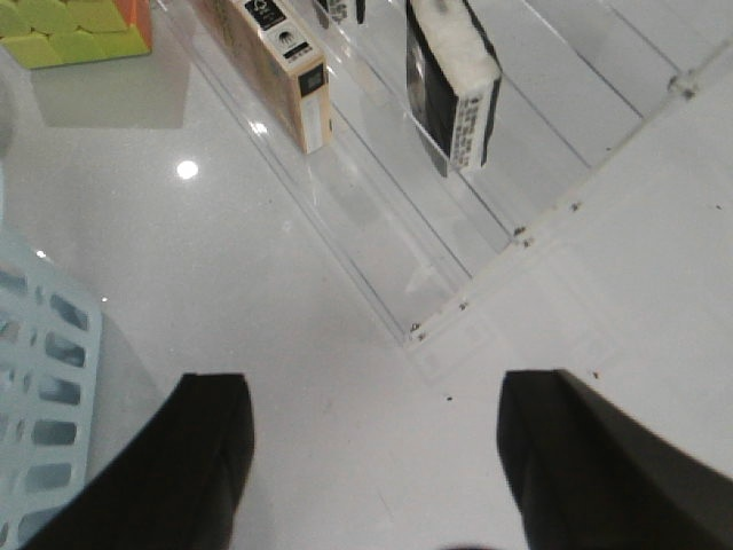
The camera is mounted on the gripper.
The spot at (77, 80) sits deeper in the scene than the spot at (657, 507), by 332 millimetres.
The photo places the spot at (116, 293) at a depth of 351 millimetres.
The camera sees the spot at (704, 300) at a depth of 356 millimetres.
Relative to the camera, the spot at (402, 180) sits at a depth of 381 millimetres.
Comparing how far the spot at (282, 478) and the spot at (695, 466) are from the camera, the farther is the spot at (282, 478).
